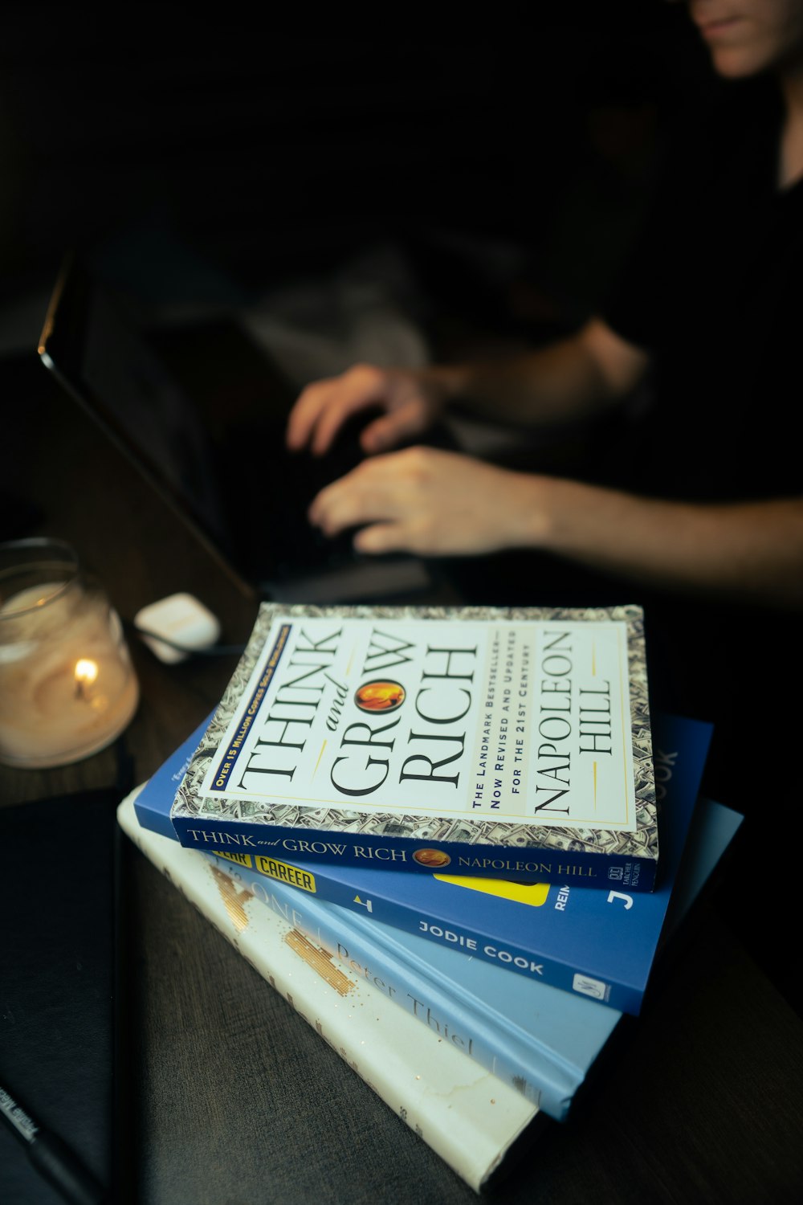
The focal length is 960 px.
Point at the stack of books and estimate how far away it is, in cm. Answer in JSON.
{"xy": [446, 845], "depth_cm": 38.3}
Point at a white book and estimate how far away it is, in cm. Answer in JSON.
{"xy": [356, 1019], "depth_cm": 40.1}
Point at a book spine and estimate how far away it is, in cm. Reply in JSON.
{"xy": [405, 852], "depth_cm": 39.0}
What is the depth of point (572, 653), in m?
0.463
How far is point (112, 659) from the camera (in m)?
0.551
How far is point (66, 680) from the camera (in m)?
0.538
